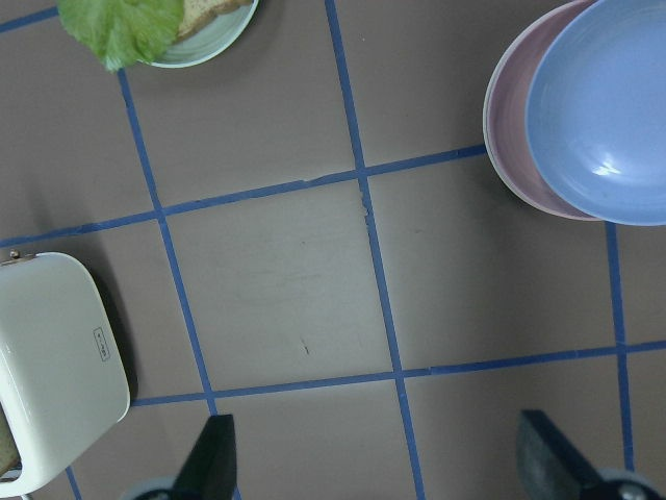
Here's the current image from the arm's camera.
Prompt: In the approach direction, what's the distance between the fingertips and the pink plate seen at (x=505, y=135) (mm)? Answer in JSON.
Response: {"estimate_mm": 331}

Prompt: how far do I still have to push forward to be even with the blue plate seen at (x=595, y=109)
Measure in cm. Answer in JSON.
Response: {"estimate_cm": 32.1}

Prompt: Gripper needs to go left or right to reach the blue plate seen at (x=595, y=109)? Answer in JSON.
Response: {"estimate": "right"}

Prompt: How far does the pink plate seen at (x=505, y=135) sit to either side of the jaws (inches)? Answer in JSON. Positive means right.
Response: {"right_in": 5.9}

